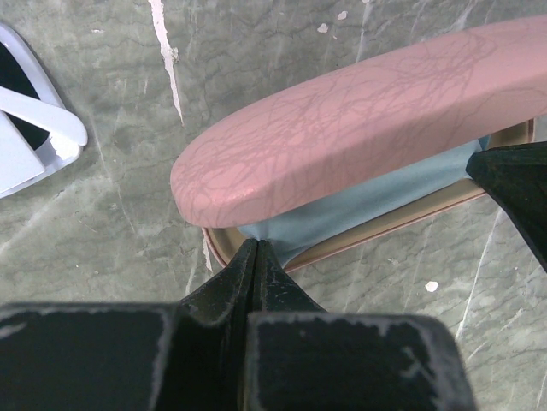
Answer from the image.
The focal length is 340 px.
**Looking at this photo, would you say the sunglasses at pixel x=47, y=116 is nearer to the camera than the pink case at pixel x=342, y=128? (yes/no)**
No.

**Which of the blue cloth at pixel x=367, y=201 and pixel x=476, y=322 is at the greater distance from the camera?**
pixel x=476, y=322

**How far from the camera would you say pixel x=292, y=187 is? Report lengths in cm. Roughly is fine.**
9

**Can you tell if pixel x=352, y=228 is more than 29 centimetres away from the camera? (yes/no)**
No.

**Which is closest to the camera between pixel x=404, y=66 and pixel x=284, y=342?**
pixel x=284, y=342

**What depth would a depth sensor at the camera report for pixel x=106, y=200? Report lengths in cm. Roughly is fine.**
15

